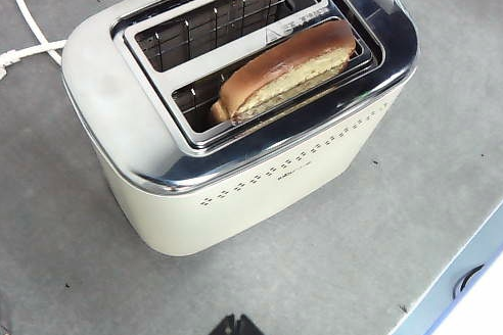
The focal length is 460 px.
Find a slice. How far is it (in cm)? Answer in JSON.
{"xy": [315, 54], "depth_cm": 30.7}
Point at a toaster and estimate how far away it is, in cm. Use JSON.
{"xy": [147, 62], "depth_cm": 31.5}
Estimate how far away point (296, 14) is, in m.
0.35
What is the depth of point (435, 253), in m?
0.49
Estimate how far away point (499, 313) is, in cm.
47.5
